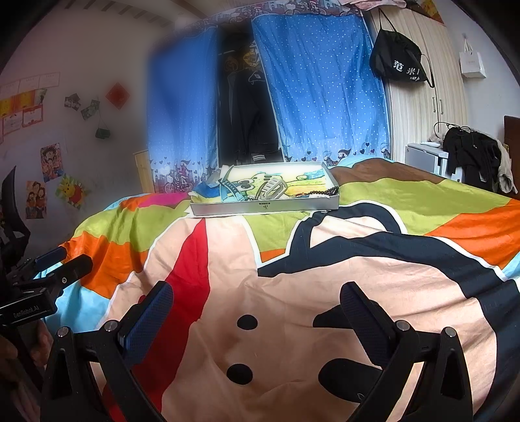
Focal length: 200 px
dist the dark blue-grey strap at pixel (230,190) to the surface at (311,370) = 15 inches
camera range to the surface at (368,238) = 13 inches
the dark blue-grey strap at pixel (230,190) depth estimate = 18 inches
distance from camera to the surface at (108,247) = 19 inches
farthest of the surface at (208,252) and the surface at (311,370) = the surface at (208,252)
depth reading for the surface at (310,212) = 17 inches
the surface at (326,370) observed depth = 7 inches
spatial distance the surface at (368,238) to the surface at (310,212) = 5 inches
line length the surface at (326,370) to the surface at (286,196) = 14 inches
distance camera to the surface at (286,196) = 17 inches
